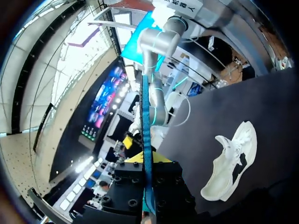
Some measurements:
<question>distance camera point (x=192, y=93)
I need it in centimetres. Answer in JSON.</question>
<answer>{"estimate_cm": 239.3}</answer>
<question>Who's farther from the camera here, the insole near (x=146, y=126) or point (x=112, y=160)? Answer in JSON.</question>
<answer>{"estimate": "point (x=112, y=160)"}</answer>
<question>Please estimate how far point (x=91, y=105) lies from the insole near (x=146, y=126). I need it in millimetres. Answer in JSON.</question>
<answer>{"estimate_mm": 6974}</answer>
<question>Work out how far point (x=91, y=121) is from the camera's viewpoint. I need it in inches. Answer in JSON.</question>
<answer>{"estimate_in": 231.6}</answer>
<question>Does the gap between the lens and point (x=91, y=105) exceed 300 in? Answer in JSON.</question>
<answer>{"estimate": false}</answer>
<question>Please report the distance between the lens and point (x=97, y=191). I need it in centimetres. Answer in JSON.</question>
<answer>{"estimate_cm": 349.6}</answer>
